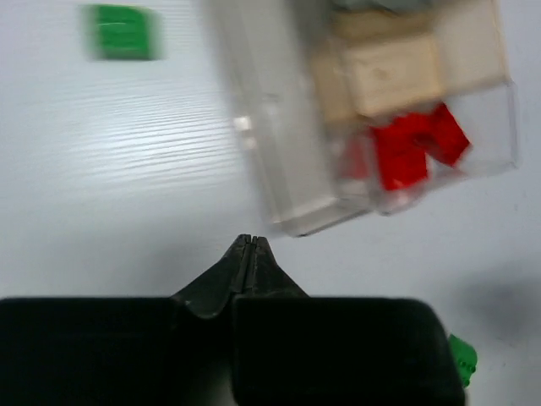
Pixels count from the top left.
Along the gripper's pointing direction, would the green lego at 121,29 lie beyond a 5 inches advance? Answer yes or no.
Yes.

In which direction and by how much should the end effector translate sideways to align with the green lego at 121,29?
10.4 centimeters left.

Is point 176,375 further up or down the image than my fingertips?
Down.

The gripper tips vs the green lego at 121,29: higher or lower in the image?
Lower.

